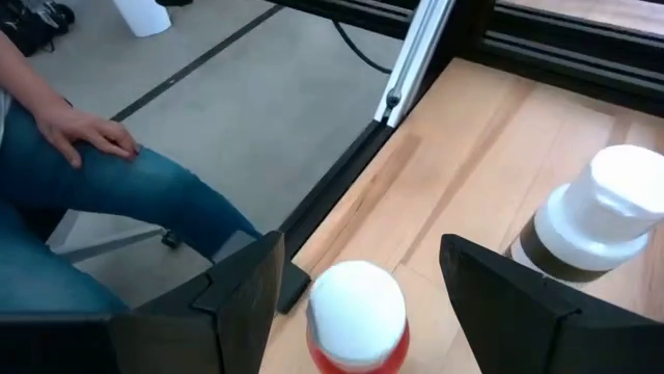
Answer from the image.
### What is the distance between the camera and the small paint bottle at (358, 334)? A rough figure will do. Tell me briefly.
About 3 inches.

